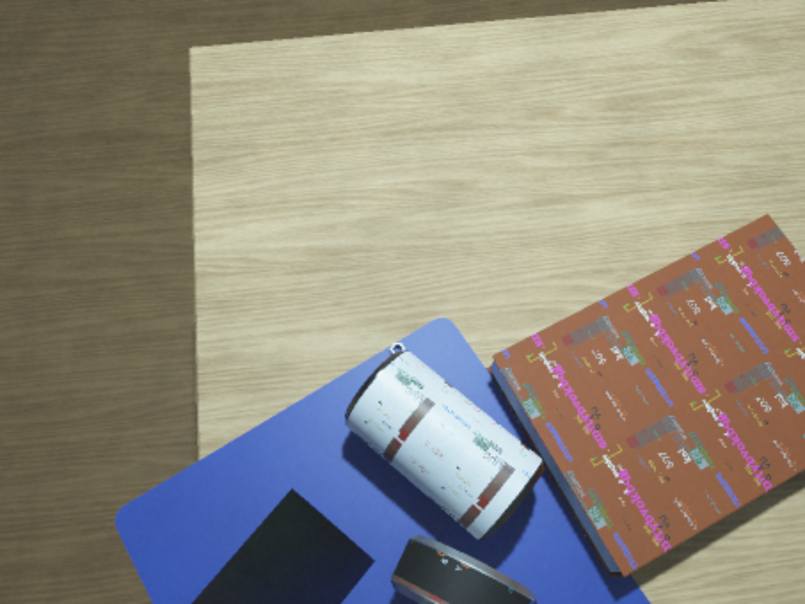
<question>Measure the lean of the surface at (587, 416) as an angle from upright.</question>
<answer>90°</answer>
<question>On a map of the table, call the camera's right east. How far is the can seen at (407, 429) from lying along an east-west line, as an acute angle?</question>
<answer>40°</answer>
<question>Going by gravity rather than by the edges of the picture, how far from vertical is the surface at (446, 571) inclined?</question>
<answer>68°</answer>
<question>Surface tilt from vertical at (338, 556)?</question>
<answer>27°</answer>
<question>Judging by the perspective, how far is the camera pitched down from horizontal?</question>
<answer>68°</answer>
